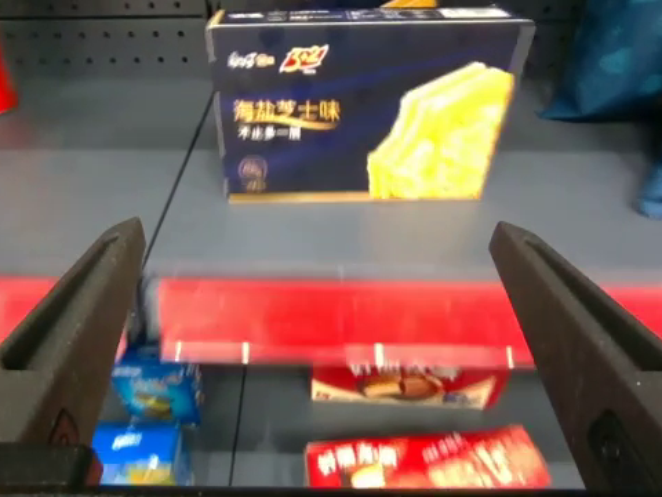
The distance from the camera to the spot at pixel (84, 418) is 3.2 in.
Seen from the camera, the spot at pixel (495, 120) lies at a depth of 10.8 in.
Looking at the spot at pixel (248, 163) and the spot at pixel (144, 436), what sits nearer the lens is the spot at pixel (248, 163).
The range from the camera to the spot at pixel (131, 167) is 12.7 in.
The spot at pixel (254, 472) lies at roughly 22.3 in from the camera.
